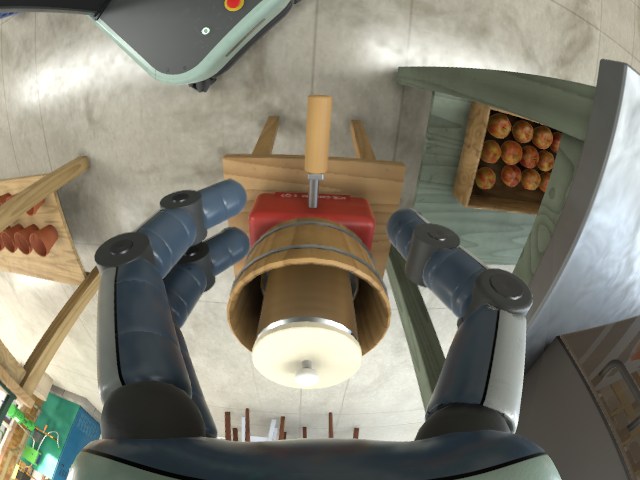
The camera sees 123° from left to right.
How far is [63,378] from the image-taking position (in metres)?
2.07

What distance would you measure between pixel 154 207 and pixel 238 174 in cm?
80.9

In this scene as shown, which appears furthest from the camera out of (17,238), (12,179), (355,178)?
(17,238)

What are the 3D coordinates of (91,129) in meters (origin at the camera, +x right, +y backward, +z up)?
(-0.925, -0.896, 0.447)

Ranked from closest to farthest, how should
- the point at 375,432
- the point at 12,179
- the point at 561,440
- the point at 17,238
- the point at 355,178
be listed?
the point at 561,440 < the point at 355,178 < the point at 12,179 < the point at 17,238 < the point at 375,432

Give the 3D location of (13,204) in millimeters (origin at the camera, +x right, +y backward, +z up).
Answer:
(-975, -579, 113)

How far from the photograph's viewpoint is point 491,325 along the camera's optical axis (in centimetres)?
6.5

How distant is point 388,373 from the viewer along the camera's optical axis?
1.73m

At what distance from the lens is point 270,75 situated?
2.802 feet

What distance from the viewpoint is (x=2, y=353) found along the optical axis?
1.646ft

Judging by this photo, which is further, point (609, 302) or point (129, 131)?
point (129, 131)

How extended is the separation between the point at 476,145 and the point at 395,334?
1.12m

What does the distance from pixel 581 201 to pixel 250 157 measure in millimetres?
470

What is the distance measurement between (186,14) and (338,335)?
77.6 cm

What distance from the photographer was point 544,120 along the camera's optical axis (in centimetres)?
25.7

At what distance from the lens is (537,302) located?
0.834 feet

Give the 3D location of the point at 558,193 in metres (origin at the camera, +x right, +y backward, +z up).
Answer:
(0.277, -0.265, 0.054)

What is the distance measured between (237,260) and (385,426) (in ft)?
9.04

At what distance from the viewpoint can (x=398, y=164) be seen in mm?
498

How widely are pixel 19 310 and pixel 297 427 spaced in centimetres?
262.6

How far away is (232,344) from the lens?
1.55m

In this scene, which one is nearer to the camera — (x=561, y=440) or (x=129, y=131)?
(x=561, y=440)
